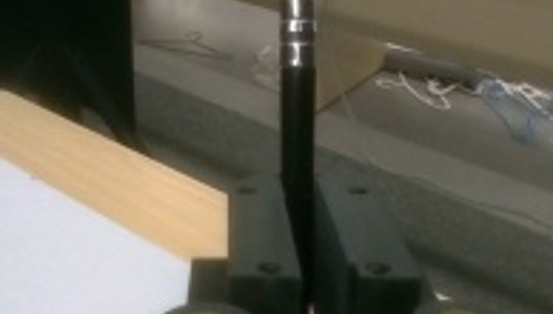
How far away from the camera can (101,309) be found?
0.354 metres

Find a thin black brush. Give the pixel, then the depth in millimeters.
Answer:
(297, 72), 95 millimeters

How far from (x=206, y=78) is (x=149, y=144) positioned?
494 mm

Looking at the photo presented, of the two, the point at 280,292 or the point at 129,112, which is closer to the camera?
the point at 280,292

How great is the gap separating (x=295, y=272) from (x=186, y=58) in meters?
2.450

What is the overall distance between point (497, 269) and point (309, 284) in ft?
5.121

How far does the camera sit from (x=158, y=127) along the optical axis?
201.8cm

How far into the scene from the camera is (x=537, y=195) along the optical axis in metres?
1.810

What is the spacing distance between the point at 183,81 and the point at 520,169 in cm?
119.1

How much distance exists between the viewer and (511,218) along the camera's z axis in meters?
1.716

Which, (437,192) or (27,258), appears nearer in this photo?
(27,258)

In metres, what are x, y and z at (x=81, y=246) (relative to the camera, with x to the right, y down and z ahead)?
(-0.128, 0.059, 0.398)

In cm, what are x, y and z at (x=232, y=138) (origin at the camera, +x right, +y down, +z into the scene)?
(-14.4, -5.8, 198.6)

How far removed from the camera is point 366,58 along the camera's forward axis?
2282mm

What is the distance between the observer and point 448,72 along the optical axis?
2.395 m

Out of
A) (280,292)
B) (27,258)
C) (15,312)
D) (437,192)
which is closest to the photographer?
(280,292)

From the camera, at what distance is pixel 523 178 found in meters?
1.880

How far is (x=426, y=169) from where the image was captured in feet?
6.176
